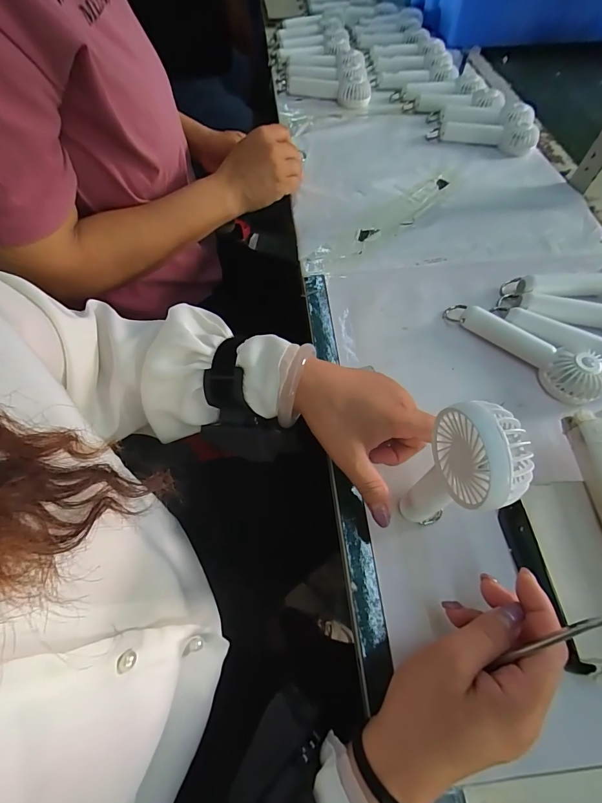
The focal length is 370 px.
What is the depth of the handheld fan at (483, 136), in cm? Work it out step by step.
Edge pixels: (428, 136), (538, 139)
Real size ≈ 17.6 cm
Apparent size = √((538 − 428)² + (139 − 136)²) = 110 px
Depth = focal length × real size ÷ apparent size = 370 × 17.6 ÷ 110 = 59.2 cm
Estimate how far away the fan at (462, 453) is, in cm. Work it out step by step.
Edge pixels: (407, 491), (527, 491)
Real size ≈ 7.9 cm
Apparent size = 527 − 407 = 120 px
Depth = focal length × real size ÷ apparent size = 370 × 7.9 ÷ 120 = 24.4 cm
